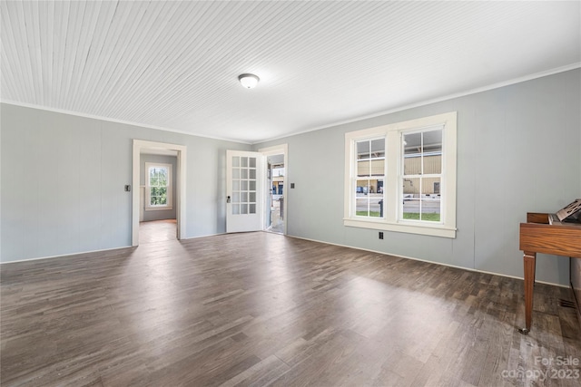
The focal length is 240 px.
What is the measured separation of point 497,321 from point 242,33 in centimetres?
346

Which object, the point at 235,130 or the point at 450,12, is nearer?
the point at 450,12

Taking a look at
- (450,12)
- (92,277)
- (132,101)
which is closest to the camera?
(450,12)

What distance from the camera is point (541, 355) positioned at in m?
1.69

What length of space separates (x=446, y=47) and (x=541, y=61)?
4.20 ft

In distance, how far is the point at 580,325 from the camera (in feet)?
6.67

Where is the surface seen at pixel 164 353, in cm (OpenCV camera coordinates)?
(-90, 115, 173)

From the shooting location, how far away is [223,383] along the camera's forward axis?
145 centimetres

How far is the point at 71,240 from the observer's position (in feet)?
14.8

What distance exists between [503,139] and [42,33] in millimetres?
5334

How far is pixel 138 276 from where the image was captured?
10.8ft

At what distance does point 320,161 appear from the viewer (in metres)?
5.51

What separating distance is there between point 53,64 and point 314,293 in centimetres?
403

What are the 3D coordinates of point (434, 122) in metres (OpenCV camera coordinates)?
(2.28, -1.12, 3.84)

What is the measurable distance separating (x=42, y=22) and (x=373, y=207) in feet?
16.3

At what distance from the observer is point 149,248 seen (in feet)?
16.2

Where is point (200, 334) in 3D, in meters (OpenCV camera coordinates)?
(-0.73, 1.14, 1.96)

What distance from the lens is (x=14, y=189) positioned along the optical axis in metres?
4.00

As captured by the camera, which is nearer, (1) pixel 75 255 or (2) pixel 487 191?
(2) pixel 487 191

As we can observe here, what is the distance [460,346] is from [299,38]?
292cm

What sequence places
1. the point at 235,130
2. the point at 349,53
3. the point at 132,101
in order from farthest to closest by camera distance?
1. the point at 235,130
2. the point at 132,101
3. the point at 349,53

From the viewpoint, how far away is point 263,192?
7.07 m

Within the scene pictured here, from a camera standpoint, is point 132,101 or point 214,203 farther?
point 214,203
